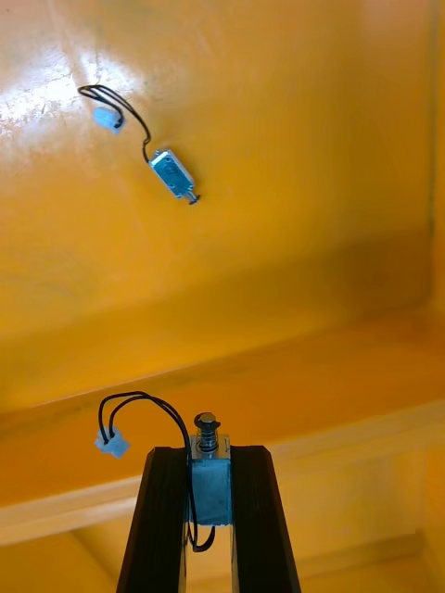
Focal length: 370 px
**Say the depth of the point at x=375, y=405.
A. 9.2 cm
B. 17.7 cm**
B

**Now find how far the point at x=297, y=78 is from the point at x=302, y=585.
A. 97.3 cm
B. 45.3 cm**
B

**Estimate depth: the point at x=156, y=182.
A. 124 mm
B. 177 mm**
B

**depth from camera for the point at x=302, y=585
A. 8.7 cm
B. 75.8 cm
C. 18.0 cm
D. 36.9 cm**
D

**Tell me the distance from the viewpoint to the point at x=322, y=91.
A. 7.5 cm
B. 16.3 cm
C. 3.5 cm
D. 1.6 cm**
B

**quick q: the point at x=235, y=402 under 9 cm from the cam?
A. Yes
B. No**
B

